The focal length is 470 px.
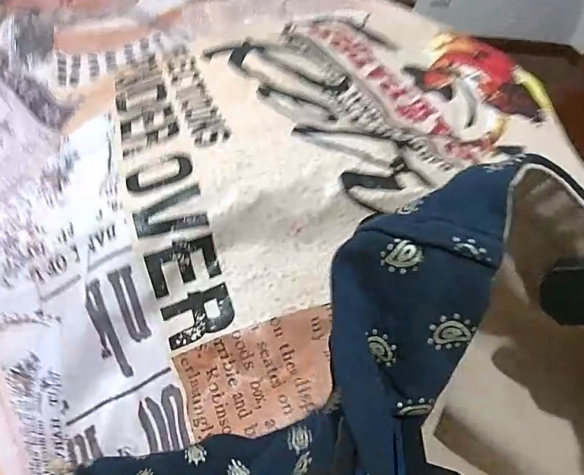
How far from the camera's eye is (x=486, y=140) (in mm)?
387

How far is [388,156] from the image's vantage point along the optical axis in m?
0.312

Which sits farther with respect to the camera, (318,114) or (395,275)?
(318,114)

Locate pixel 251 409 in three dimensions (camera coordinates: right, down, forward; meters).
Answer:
(-0.023, 0.089, 0.235)

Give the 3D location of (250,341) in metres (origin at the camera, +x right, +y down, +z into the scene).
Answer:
(-0.023, 0.055, 0.249)

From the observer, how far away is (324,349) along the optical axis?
0.823ft

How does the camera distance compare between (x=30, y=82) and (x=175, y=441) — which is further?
(x=30, y=82)

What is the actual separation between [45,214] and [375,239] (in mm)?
234

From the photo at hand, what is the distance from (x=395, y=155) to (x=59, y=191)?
22.8 cm

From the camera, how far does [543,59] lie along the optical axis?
1825 mm

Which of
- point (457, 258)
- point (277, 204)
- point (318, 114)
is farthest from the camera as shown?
point (318, 114)

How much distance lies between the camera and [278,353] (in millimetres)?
247

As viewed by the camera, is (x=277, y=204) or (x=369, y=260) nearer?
(x=369, y=260)

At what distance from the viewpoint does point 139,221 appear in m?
0.258

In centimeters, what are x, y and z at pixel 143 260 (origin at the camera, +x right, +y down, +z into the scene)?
(-8.4, 1.1, 25.4)

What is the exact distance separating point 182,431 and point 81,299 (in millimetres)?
93

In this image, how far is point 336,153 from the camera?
297 mm

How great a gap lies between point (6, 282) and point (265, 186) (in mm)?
171

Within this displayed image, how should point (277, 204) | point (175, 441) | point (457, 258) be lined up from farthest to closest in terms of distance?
1. point (277, 204)
2. point (175, 441)
3. point (457, 258)

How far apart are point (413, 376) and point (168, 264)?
0.184 metres

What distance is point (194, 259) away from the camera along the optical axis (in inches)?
10.43

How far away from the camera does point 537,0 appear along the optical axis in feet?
5.378

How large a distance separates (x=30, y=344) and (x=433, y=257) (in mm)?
245
